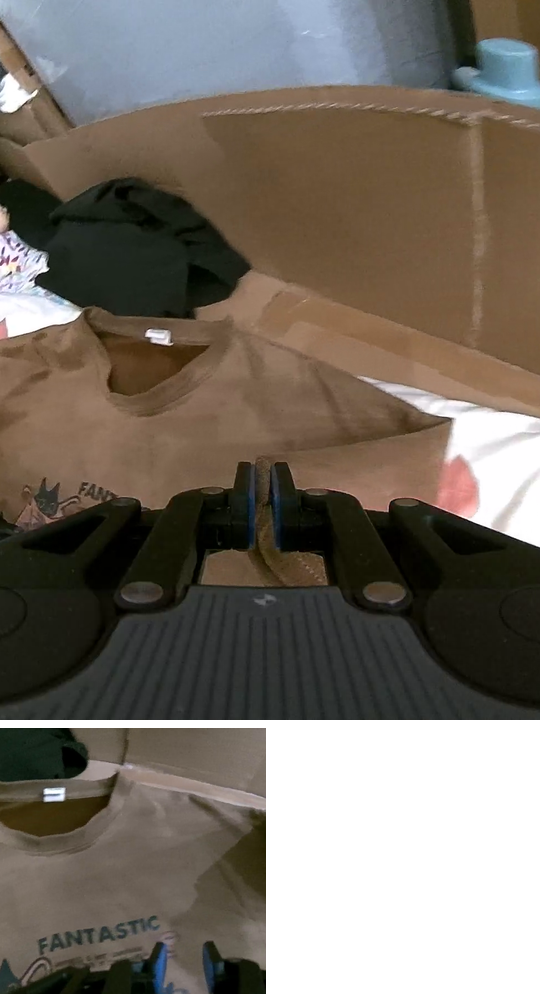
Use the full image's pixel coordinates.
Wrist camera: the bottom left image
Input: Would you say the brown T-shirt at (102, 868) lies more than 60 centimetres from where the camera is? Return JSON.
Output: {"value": false}
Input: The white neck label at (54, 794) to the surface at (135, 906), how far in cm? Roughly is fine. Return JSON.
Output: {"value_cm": 17}
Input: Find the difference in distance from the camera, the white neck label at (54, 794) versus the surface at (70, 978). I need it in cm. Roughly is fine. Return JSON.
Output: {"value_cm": 21}
